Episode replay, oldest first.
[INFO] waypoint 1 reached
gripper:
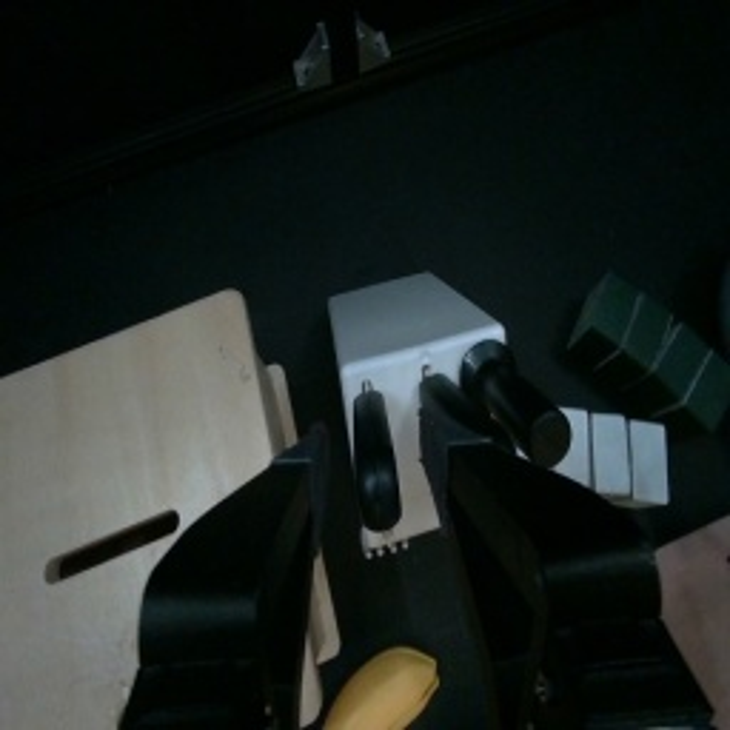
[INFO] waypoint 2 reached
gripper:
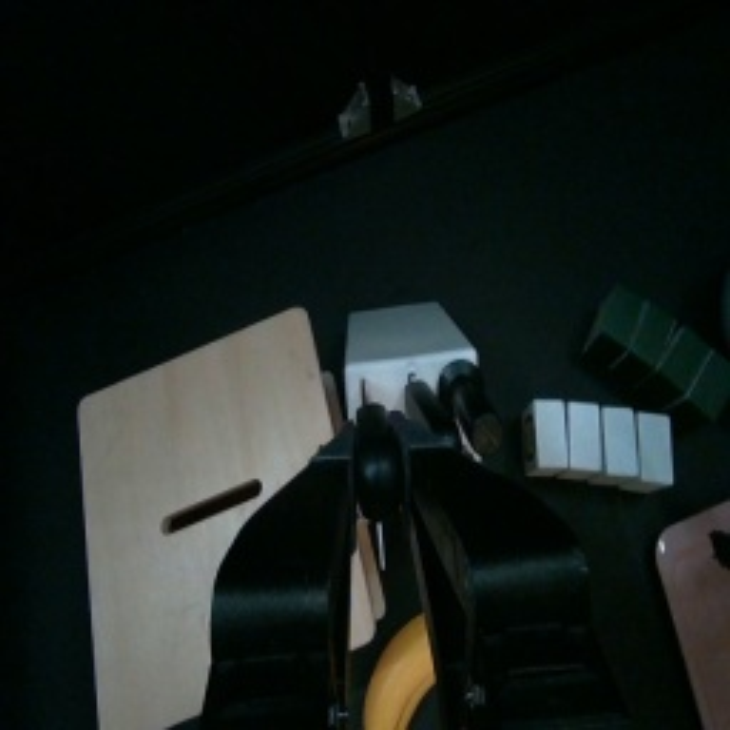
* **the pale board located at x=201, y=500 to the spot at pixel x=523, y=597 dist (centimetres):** 22
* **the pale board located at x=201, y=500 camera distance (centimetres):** 25
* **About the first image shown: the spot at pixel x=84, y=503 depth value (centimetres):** 20
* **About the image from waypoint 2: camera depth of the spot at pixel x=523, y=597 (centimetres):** 7
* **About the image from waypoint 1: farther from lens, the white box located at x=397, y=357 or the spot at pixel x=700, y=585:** spot at pixel x=700, y=585
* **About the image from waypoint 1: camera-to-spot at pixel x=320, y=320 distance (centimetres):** 33
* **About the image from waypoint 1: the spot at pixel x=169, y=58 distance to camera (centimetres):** 31
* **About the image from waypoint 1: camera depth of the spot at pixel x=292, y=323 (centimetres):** 33
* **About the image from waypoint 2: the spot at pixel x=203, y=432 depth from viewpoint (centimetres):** 26
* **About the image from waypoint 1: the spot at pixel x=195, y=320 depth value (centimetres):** 21
